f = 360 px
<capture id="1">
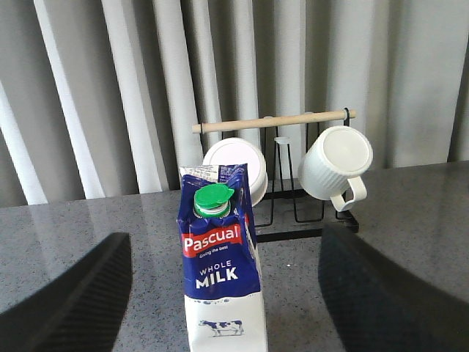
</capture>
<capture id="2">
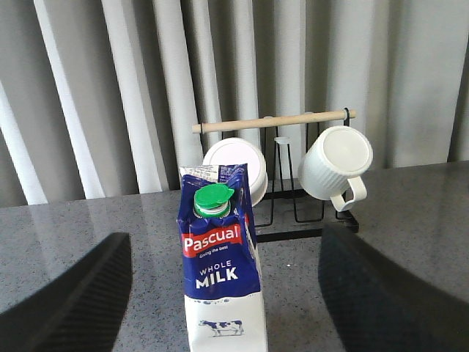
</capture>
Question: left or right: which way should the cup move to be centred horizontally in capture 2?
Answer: left

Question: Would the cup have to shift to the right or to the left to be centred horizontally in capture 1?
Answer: left

